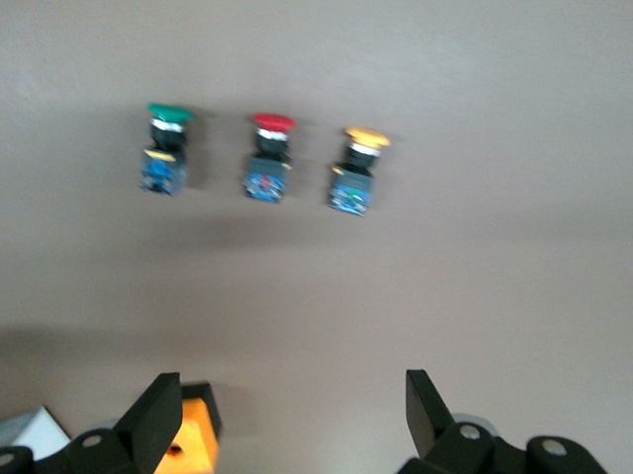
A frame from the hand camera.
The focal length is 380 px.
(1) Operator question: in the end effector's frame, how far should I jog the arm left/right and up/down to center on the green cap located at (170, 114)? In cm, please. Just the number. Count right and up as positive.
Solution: [-11.8, 14.8]
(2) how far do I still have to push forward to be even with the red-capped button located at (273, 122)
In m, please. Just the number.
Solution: 0.192
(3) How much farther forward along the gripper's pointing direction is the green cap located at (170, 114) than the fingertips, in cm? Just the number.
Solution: 19.0
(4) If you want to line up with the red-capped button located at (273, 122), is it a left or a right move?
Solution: left
